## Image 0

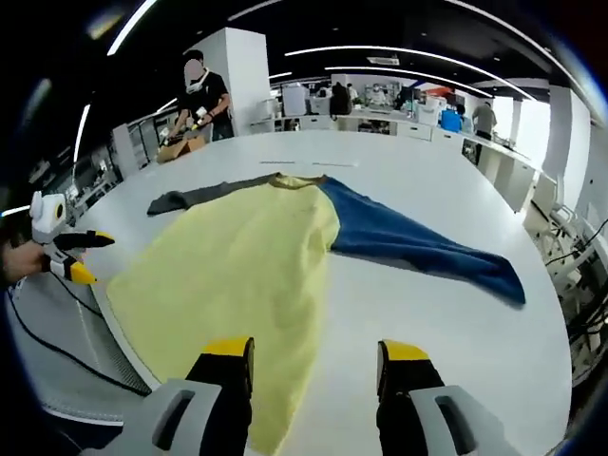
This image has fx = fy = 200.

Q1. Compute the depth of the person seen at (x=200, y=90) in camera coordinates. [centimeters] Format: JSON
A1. {"result_cm": 105.0}

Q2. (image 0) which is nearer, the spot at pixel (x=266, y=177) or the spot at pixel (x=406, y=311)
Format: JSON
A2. {"result": "spot at pixel (x=406, y=311)"}

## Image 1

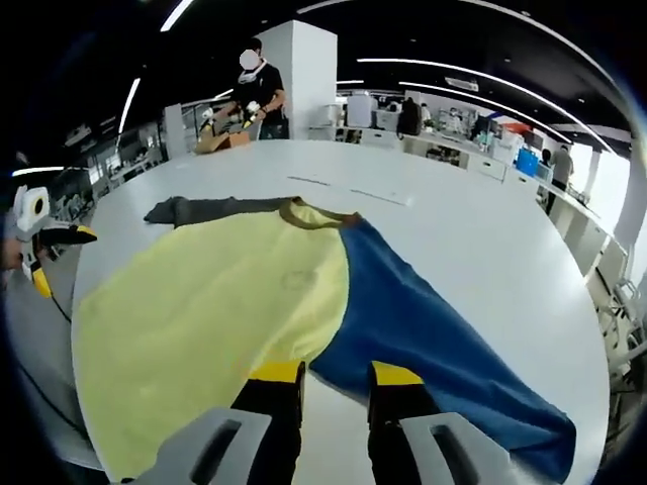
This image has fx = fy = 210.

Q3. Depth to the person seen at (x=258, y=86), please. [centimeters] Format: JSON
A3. {"result_cm": 106.0}

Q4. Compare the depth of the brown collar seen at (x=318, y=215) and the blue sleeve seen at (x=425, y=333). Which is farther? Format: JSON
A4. {"result": "brown collar"}

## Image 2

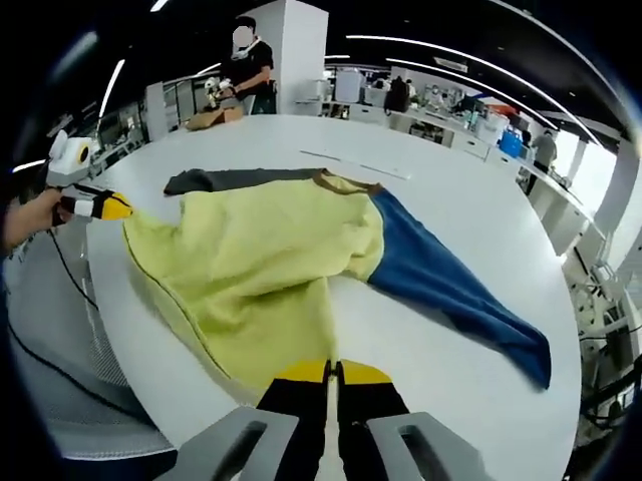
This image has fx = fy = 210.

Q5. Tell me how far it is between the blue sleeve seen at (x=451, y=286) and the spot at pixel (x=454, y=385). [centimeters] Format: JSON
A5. {"result_cm": 11.7}

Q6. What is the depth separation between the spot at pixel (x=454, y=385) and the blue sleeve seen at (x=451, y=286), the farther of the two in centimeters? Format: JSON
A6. {"result_cm": 7.5}

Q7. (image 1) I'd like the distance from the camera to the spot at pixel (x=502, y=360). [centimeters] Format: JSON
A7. {"result_cm": 13.3}

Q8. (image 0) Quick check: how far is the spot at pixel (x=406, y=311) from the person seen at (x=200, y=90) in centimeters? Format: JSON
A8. {"result_cm": 184.7}

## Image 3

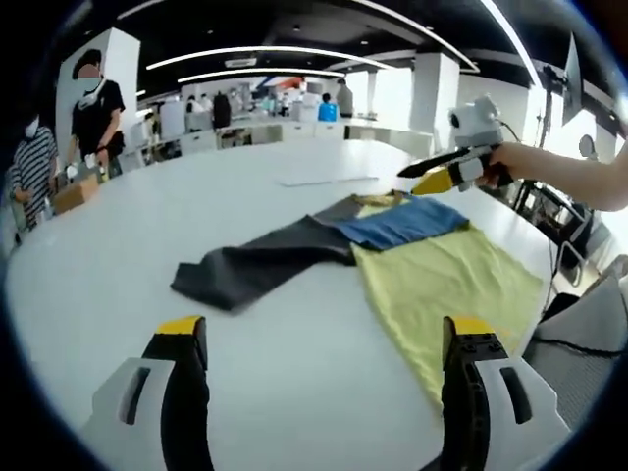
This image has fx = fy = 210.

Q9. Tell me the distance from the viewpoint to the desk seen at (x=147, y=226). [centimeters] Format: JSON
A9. {"result_cm": 33.4}

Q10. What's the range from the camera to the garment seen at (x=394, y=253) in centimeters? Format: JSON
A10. {"result_cm": 30.9}

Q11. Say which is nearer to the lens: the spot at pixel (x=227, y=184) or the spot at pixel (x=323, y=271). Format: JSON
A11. {"result": "spot at pixel (x=323, y=271)"}

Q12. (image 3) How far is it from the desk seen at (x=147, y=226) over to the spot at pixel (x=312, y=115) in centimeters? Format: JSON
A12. {"result_cm": 240.9}

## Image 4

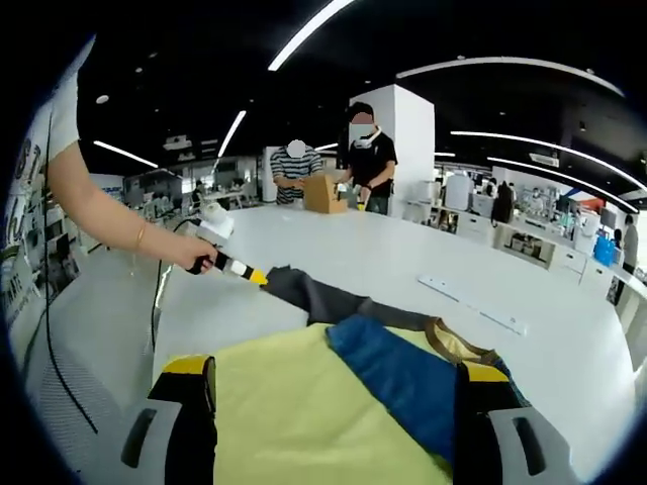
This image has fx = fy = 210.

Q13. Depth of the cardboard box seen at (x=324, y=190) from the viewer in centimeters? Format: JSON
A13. {"result_cm": 126.1}

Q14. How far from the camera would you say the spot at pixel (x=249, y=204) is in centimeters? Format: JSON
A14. {"result_cm": 508.6}

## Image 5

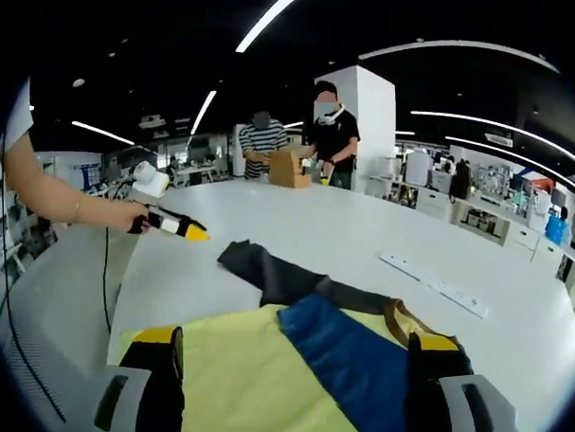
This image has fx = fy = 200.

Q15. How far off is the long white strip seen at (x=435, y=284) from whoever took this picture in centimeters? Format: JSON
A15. {"result_cm": 31.8}

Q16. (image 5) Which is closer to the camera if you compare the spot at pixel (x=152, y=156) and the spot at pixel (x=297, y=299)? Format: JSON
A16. {"result": "spot at pixel (x=297, y=299)"}

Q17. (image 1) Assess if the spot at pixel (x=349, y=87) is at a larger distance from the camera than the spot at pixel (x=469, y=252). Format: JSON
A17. {"result": true}

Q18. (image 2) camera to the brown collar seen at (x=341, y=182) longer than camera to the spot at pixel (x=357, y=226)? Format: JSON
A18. {"result": true}

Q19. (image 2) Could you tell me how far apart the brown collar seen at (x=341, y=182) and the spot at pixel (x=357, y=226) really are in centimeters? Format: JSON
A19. {"result_cm": 14.2}

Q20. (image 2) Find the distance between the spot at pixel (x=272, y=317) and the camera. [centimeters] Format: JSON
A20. {"result_cm": 17.2}

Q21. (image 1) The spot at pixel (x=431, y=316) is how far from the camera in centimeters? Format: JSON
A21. {"result_cm": 17.3}

